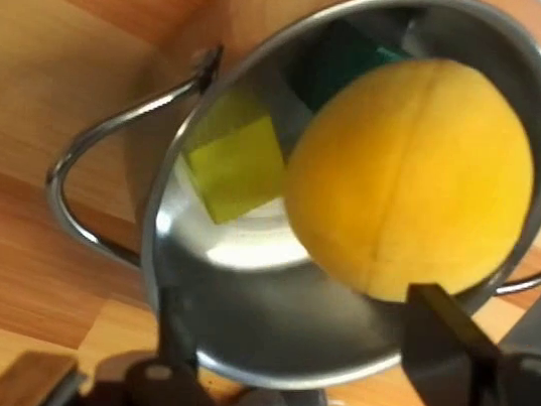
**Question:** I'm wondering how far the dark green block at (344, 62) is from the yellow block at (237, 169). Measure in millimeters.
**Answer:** 48 mm.

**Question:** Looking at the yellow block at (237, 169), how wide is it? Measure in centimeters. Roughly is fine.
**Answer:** 3 cm.

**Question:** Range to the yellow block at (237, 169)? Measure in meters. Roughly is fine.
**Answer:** 0.24 m.

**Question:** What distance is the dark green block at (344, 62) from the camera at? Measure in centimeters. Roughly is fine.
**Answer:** 24 cm.

